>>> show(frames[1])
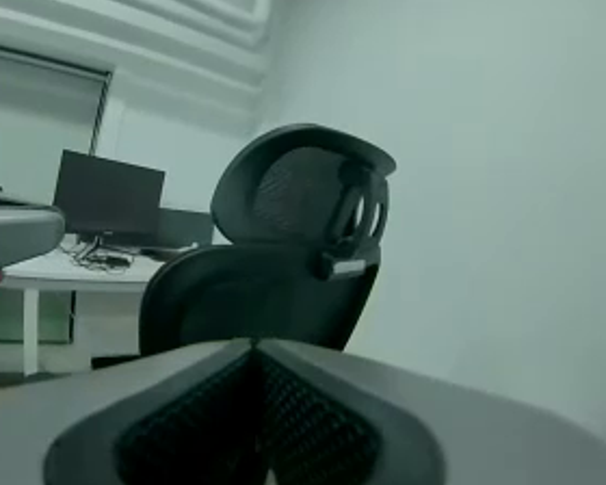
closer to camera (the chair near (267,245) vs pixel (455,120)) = the chair near (267,245)
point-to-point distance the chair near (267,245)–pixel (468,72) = 4.1 feet
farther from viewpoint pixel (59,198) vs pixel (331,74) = pixel (331,74)
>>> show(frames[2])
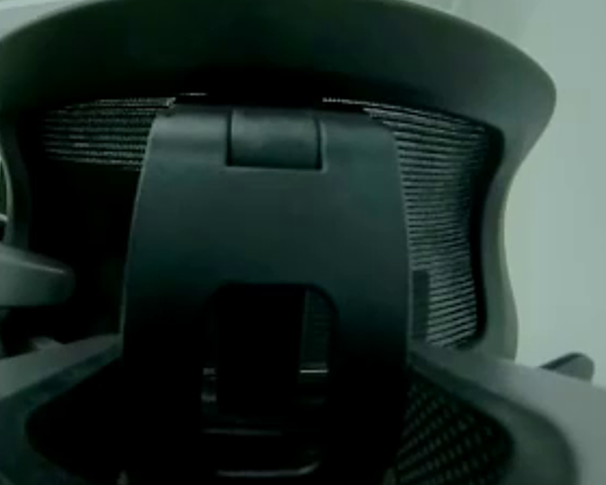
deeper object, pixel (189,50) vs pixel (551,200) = pixel (551,200)
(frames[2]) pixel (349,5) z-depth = 0.3 feet
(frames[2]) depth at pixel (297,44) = 0.3 feet
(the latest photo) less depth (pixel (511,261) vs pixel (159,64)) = pixel (159,64)
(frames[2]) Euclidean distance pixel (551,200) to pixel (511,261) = 0.7 feet
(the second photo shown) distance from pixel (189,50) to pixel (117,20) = 0.1 feet
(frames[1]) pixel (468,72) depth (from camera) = 3.8 feet
